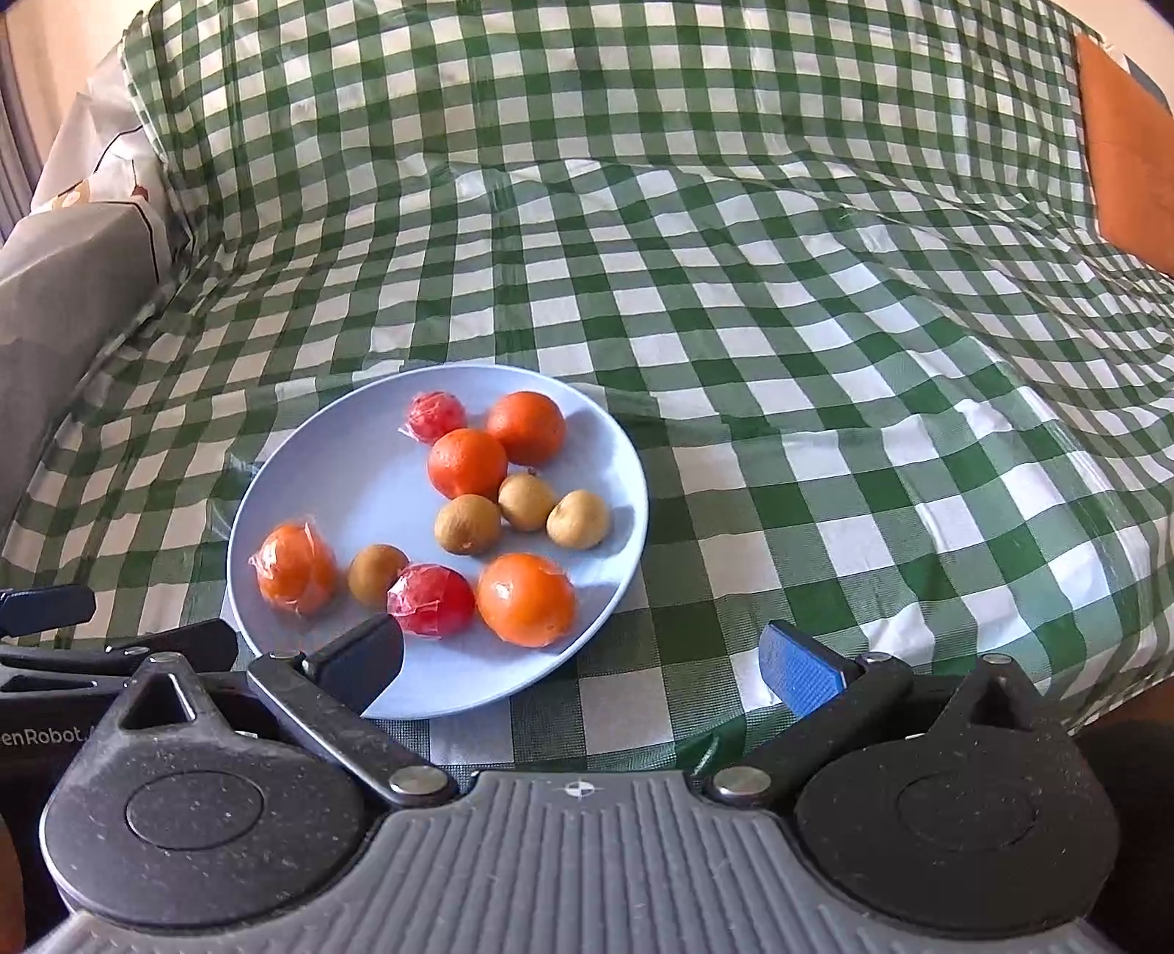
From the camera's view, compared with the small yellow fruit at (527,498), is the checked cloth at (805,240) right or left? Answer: Right
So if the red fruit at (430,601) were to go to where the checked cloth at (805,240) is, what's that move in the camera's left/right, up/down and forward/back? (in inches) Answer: Right 10.3 inches, up 10.6 inches, forward 8.8 inches
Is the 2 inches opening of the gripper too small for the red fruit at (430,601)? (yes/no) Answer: No
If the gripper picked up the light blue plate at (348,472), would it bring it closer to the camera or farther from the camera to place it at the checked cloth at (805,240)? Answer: Farther
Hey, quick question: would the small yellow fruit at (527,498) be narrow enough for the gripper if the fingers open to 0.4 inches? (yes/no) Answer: No
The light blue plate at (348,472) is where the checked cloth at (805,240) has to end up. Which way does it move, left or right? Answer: Left
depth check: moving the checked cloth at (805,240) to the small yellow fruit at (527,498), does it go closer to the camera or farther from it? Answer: Closer
